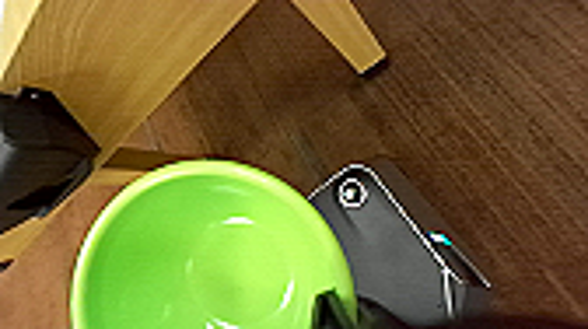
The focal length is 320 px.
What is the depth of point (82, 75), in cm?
28.2
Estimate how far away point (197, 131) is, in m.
1.27
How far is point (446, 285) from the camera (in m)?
0.50
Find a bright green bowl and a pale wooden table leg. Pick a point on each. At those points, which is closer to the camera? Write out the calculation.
Bright green bowl: pixel (211, 253), depth ≈ 16.3 cm
Pale wooden table leg: pixel (334, 15), depth ≈ 61.3 cm
Depths: 16.3 < 61.3
Closer to the camera: bright green bowl
